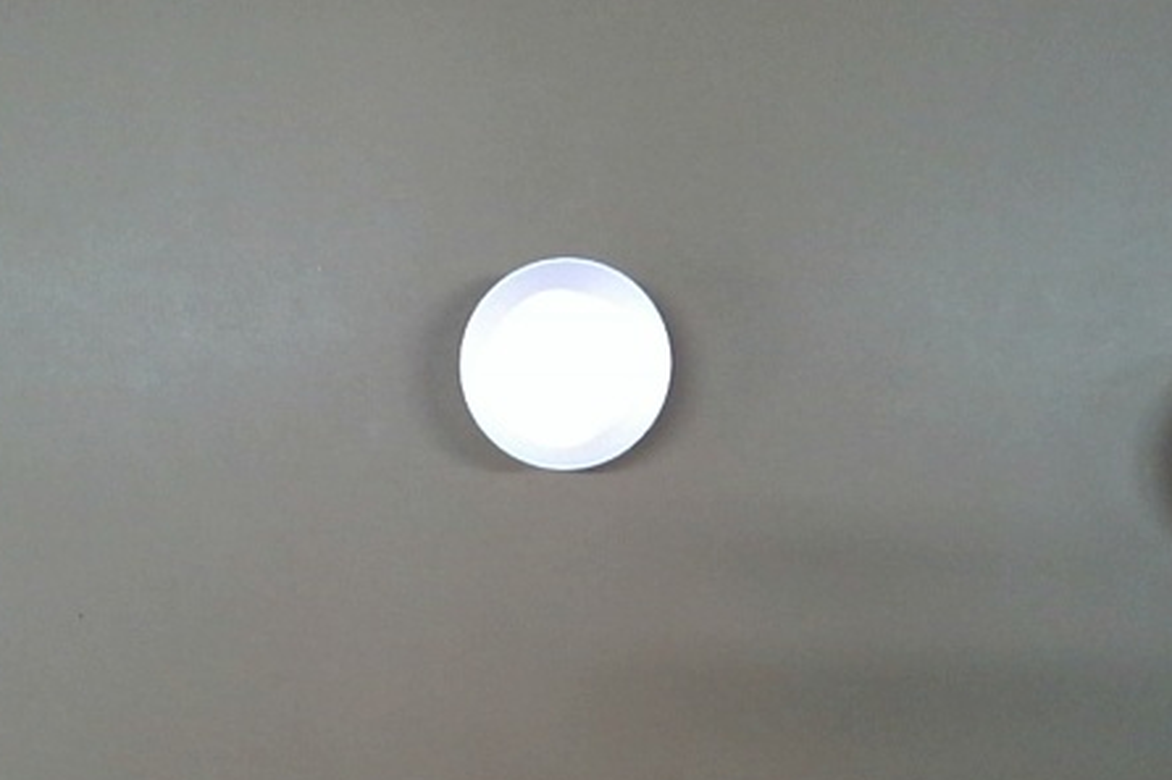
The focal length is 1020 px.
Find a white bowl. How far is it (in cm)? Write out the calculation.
Location: (566, 340)
Edges: (461, 363), (671, 363)
Span in pixels = 671 - 461 = 210 px
True span ~ 12.3 cm
Distance = focal length * true span / span in pixels = 1020 * 12.3 / 210 = 59.7 cm
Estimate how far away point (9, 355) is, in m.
0.64
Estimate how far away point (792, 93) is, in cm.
60.1
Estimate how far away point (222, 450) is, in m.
0.64
